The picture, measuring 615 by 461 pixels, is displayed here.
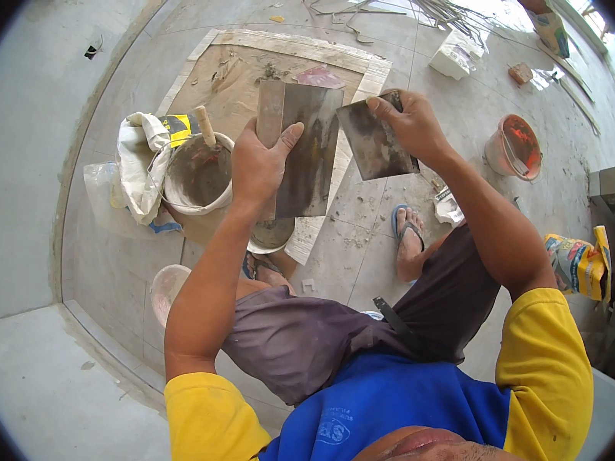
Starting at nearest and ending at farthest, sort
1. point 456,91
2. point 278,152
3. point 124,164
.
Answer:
point 278,152
point 124,164
point 456,91

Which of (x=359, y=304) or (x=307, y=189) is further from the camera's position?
(x=359, y=304)

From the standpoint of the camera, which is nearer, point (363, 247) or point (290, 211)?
point (290, 211)

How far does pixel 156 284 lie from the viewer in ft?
2.10

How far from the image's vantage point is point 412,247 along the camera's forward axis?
2.146 ft

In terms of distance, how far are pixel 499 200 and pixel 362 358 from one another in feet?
1.12

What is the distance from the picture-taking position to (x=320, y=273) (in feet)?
2.47

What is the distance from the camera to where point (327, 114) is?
0.968 ft

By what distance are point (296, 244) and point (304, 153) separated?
423mm

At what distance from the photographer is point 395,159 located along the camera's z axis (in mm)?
307

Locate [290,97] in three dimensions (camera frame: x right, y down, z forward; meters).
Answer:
(-0.022, -0.171, 0.269)

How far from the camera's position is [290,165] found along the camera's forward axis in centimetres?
31.8

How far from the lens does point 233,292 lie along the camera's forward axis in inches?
11.32

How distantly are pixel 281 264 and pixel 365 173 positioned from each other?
1.599 feet

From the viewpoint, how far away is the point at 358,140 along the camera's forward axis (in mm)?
311

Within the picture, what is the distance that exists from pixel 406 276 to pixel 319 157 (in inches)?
19.68

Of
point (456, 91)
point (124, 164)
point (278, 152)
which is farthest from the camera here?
point (456, 91)

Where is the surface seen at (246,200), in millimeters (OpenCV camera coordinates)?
(-71, -35, 268)

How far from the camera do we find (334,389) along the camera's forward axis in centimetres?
31.1

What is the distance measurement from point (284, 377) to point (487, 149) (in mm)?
957

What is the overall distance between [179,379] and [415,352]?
0.41 m

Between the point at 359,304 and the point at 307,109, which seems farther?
the point at 359,304

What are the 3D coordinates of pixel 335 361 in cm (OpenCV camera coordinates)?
(5.4, 25.9, 41.2)
